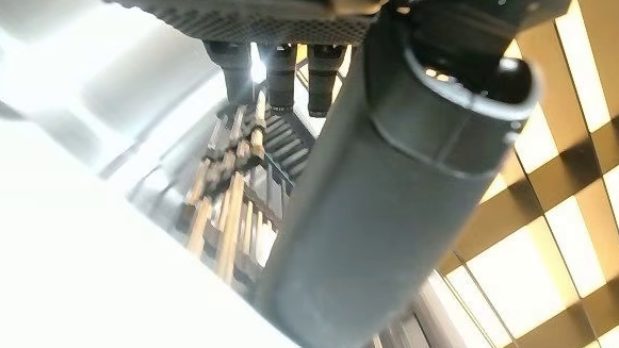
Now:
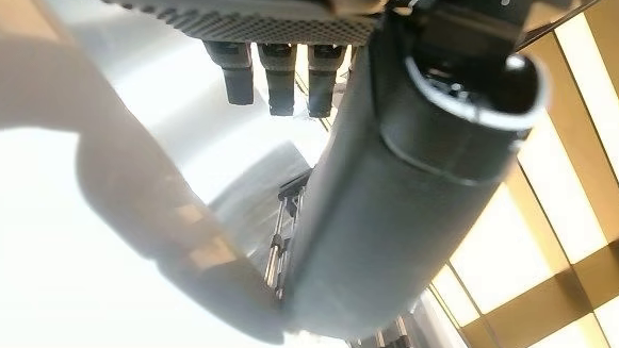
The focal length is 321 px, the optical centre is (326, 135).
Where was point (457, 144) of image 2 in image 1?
on the gripper
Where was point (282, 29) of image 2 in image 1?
on the gripper
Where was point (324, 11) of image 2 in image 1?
on the gripper
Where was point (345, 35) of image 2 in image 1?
on the gripper
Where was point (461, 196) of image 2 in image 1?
on the gripper
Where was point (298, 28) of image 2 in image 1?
on the gripper
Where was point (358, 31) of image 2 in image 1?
on the gripper
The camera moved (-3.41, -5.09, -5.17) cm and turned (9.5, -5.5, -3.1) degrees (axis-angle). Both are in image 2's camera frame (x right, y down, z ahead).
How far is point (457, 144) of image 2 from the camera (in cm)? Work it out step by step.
Same point in image 1: it moves with the camera, so can't triangulate
Depth ≈ 5.2 cm
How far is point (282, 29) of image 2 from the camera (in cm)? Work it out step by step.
Same point in image 1: it moves with the camera, so can't triangulate
Depth ≈ 7.5 cm
